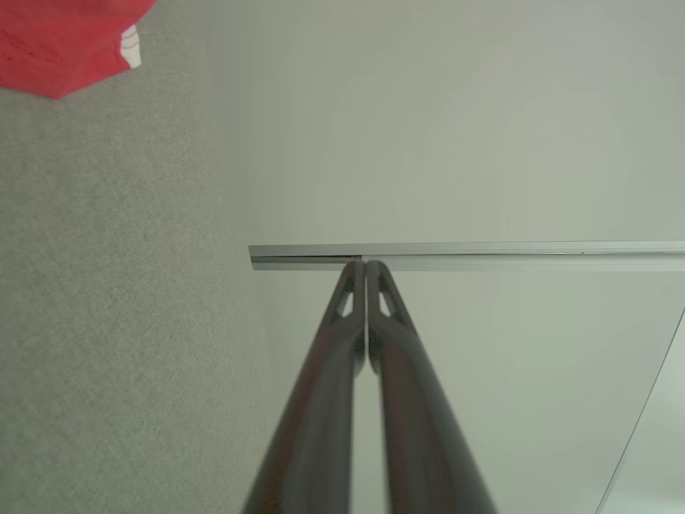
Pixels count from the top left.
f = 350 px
Say how much deeper pixel [254, 313] sits than pixel [192, 318]. In mm, please. Leave out the unit.
146
Need depth of pixel [417, 202] from the camera. In mm, please. Leave out the unit.
582
Distance between pixel [192, 318] and pixel [304, 215] please
In mm, please. Leave out the unit.
377
Is the separation between pixel [307, 174] and the camera under 400 millimetres? (yes/no)
no
Depth of pixel [43, 301] from the viewer (mm)? Leave out the unit.
164
